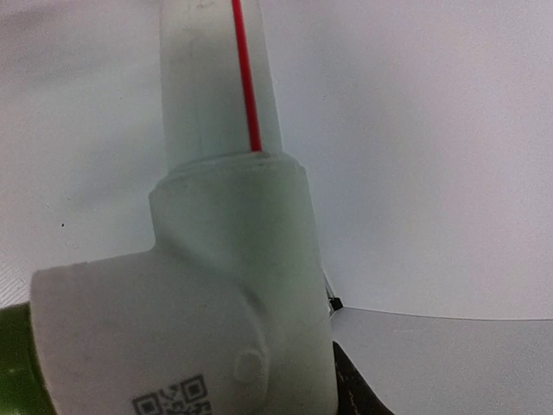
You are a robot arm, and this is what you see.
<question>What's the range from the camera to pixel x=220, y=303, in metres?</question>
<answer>0.070</answer>
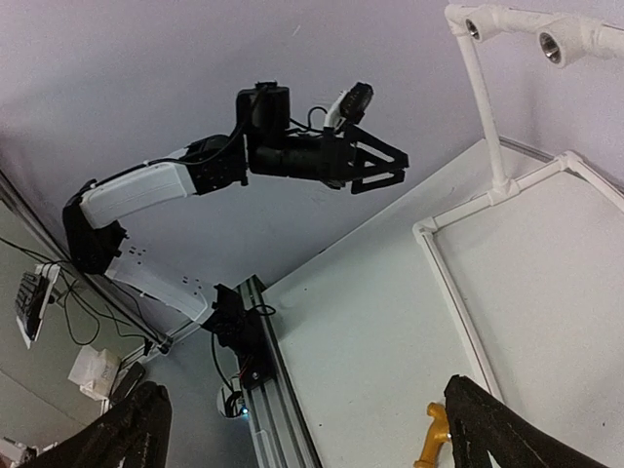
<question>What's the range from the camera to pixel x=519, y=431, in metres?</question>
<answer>0.058</answer>
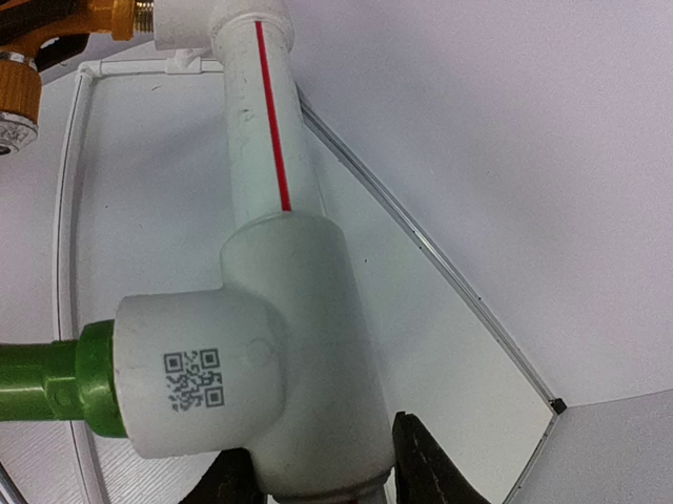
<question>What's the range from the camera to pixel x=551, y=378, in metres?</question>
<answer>0.576</answer>
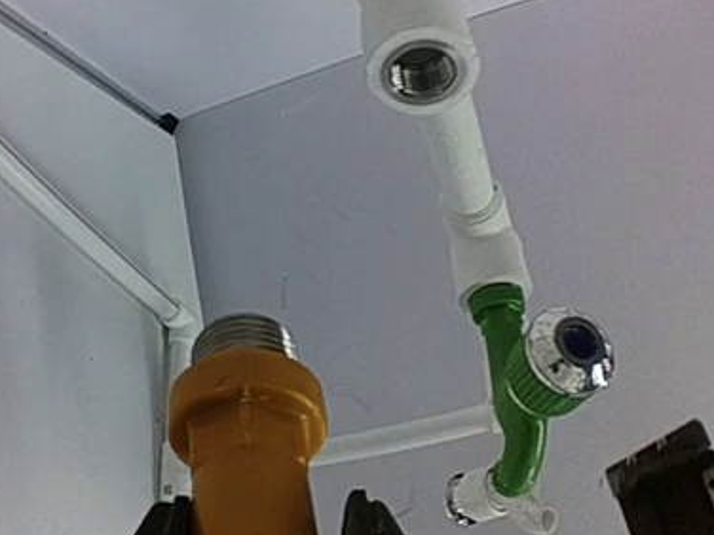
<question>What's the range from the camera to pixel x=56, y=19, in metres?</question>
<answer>0.643</answer>
